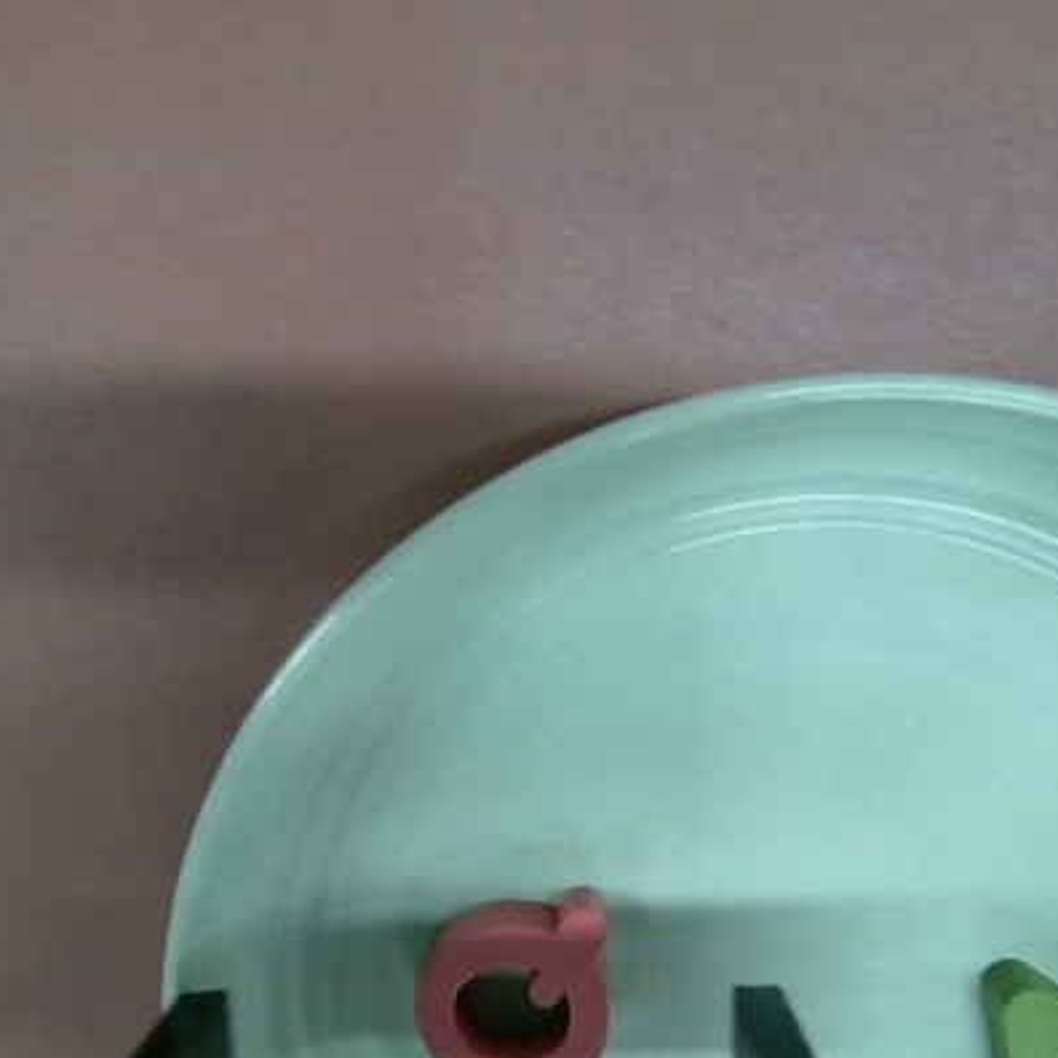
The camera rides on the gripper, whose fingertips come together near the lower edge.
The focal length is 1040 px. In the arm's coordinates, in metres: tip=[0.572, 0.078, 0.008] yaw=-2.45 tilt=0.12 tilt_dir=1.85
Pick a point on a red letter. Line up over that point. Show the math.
Red letter: pixel (516, 995)
Where the gripper would land: (480, 1021)
Offset right in the image ≈ 0.005 m
Offset up in the image ≈ 0.002 m
Image right, in the arm's axes = (cos(yaw), sin(yaw)) = (cos(-2.45), sin(-2.45)) = (-0.770, -0.638)
Image up, in the arm's axes = (-sin(yaw), cos(yaw)) = (0.638, -0.770)
Move = offset right · image right + offset up · image up = 0.005 · (-0.770, -0.638) + 0.002 · (0.638, -0.770) = (-0.003, -0.005) m
New position = tip + move = (0.572, 0.078) + (-0.003, -0.005) = (0.569, 0.073) m
Length of the move = √((-0.003)² + (-0.005)²) = 0.006 m
Already lined up (within 0.02 m)? 0.006 < 0.02, so yes
